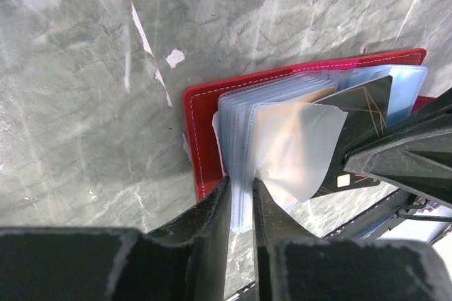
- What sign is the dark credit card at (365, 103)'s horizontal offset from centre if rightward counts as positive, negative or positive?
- Positive.
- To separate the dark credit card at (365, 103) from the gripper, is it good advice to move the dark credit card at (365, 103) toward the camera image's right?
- Yes.
